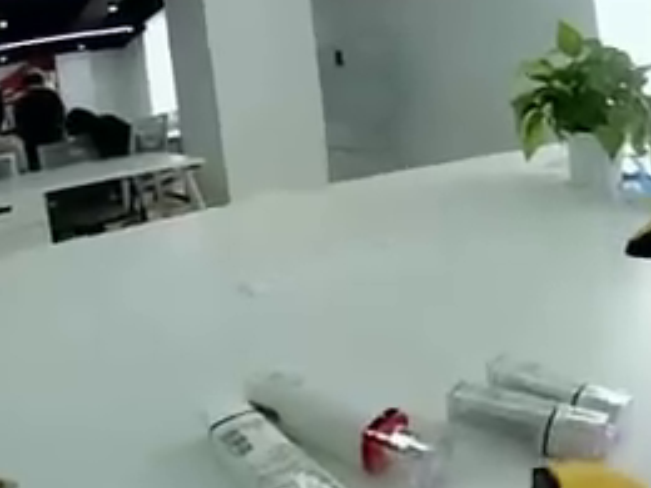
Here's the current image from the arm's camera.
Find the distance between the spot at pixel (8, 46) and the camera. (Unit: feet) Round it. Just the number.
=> 15
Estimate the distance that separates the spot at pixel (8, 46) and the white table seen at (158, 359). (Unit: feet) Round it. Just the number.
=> 19
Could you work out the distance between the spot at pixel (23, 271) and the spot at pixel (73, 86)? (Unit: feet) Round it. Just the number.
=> 16
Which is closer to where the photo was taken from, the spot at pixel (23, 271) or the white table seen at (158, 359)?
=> white table seen at (158, 359)
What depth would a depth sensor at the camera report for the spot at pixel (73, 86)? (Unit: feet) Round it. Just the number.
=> 16
